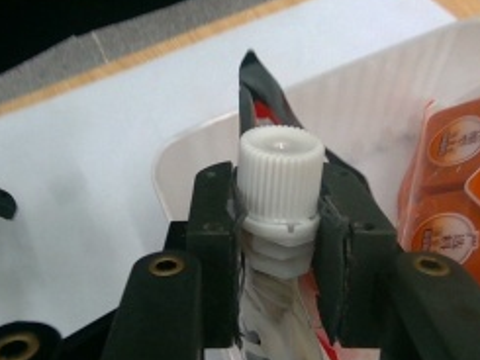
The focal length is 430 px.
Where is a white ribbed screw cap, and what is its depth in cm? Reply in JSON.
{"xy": [283, 151], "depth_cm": 8.9}
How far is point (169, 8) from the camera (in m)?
1.433
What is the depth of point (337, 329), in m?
0.080
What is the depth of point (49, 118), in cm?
37.0
